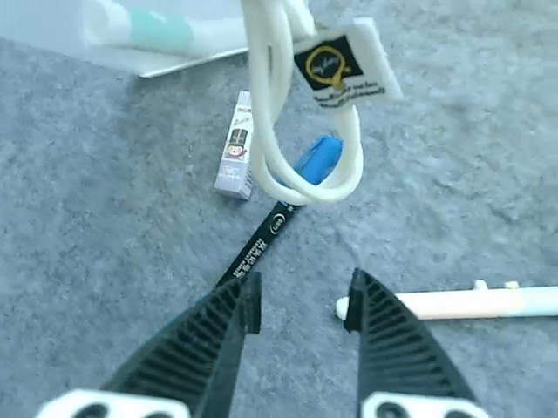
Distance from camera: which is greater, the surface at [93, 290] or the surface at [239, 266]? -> surface at [93, 290]
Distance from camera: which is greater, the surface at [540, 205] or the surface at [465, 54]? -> surface at [465, 54]
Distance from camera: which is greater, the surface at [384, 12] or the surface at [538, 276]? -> surface at [384, 12]
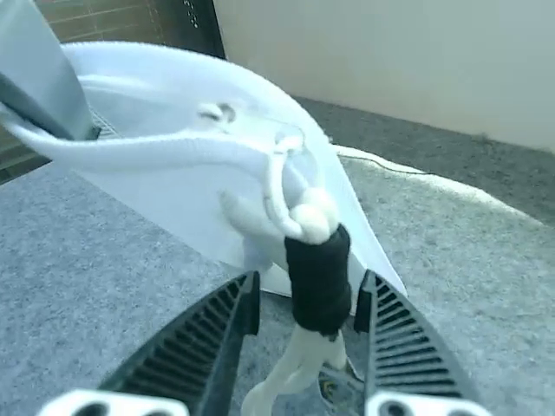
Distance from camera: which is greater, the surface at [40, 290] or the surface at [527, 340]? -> surface at [40, 290]
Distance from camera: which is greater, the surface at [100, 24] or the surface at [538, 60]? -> surface at [100, 24]
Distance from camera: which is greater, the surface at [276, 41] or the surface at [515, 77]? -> surface at [276, 41]
